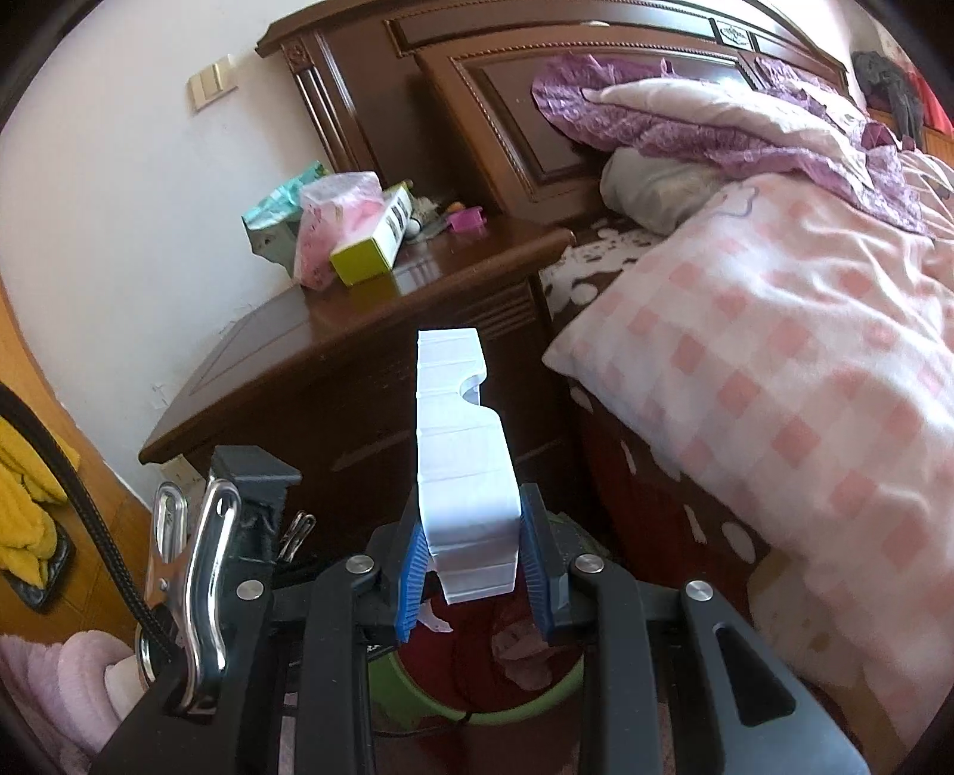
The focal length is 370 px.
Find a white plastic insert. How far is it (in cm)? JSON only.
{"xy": [468, 496], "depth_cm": 10.5}
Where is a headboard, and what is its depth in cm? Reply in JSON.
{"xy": [415, 90], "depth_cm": 42.8}
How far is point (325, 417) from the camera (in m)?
0.312
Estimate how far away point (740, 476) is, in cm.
12.4
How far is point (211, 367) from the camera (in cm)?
35.0
